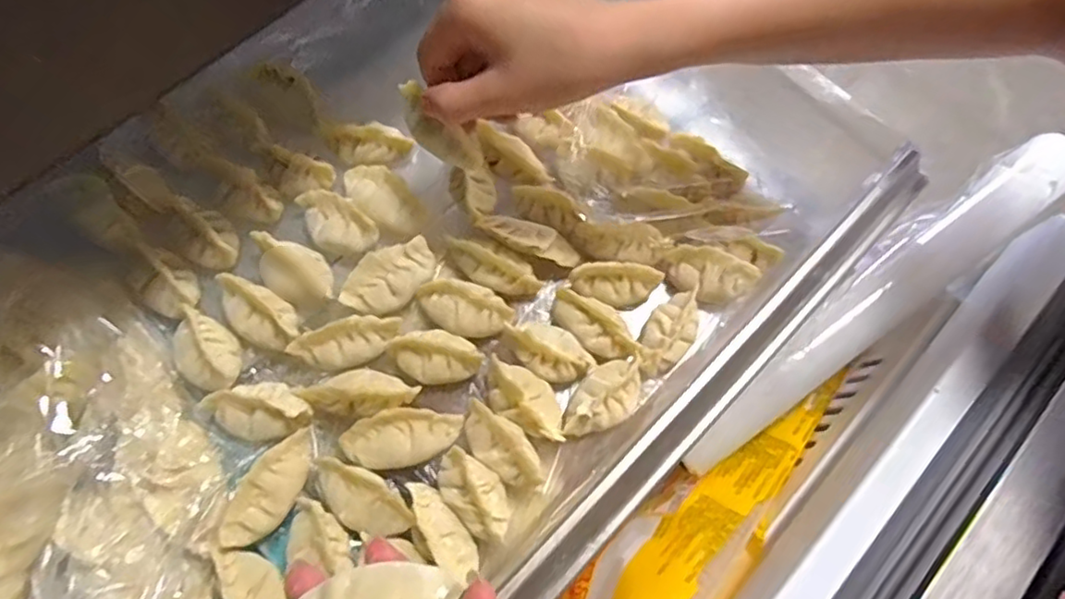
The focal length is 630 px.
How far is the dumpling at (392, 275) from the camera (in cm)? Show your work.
Edge pixels: (424, 237), (357, 311)
True size ≈ 5.9 cm
Size in pixels = sqrt((424 - 357)^2 + (311 - 237)^2) = 100 px
Distance from the camera = focal length * true size / size in pixels = 630 * 5.9 / 100 = 37.2 cm
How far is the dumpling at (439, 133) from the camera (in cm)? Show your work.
Edge pixels: (399, 86), (476, 165)
True size ≈ 6.0 cm
Size in pixels = sqrt((476 - 399)^2 + (165 - 86)^2) = 110 px
Distance from the camera = focal length * true size / size in pixels = 630 * 6.0 / 110 = 34.4 cm
